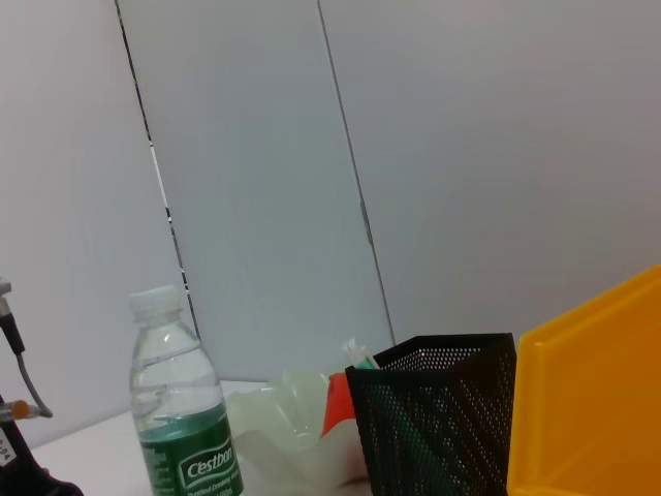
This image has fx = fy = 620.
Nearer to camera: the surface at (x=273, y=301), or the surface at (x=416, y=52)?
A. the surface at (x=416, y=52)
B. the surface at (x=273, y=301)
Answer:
A
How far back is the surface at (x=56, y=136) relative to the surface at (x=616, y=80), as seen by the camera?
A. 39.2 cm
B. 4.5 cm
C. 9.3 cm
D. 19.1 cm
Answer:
A
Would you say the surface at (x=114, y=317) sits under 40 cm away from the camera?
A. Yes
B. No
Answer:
B
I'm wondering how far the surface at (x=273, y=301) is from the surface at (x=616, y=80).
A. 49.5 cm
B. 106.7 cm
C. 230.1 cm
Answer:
A
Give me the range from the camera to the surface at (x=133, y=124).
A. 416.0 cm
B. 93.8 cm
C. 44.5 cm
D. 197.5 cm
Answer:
B
